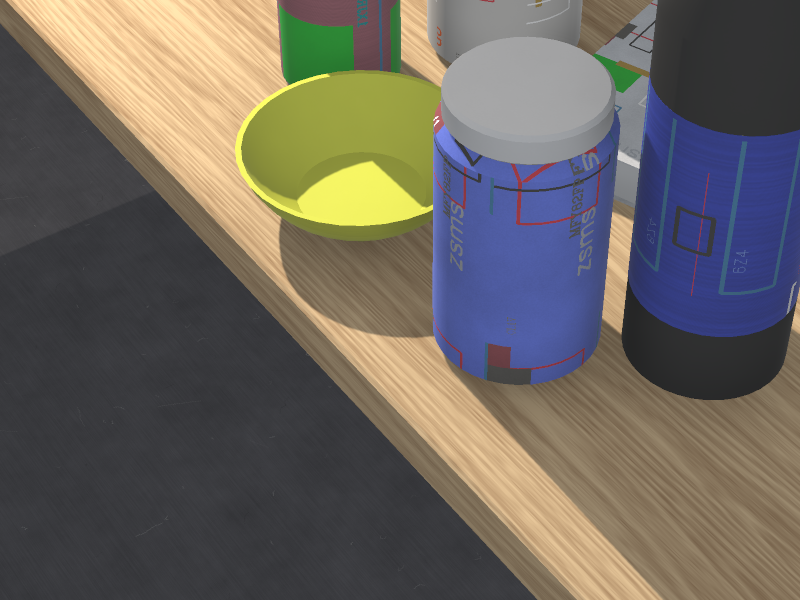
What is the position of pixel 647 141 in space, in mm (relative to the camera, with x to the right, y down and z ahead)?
(102, -66, 729)

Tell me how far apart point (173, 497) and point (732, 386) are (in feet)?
3.208

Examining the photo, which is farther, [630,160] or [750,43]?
[630,160]

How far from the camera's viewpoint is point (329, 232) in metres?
0.838

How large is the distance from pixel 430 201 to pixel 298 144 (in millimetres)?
78

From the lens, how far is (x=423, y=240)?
87.1 cm

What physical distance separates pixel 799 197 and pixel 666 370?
109 mm

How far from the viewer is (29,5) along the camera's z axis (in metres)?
1.024

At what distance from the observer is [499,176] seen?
2.335ft

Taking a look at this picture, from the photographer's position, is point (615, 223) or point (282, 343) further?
point (282, 343)

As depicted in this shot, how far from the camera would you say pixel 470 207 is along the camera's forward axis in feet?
2.395

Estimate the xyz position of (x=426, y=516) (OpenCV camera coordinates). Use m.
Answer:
(0.025, 0.204, 1.661)

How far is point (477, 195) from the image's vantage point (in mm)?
723

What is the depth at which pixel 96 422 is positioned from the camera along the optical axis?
5.749 feet

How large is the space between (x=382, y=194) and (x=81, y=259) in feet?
3.582

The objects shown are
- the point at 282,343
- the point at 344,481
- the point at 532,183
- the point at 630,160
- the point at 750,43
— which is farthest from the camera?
the point at 282,343

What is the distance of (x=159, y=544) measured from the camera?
1.640m
